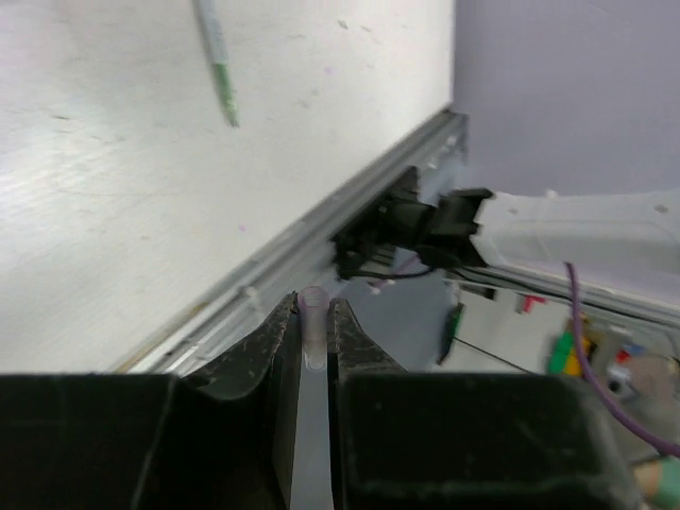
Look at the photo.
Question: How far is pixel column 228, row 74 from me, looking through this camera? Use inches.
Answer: Its depth is about 11.8 in.

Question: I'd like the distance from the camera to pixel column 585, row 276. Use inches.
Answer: It's about 28.0 in away.

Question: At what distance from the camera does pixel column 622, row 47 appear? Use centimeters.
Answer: Close to 53.8 cm.

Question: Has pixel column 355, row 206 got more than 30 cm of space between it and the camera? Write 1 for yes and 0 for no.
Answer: 1

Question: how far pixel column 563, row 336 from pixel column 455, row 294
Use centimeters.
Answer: roughly 218.7 cm

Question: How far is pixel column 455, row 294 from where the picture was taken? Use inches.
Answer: I'd estimate 38.5 in.

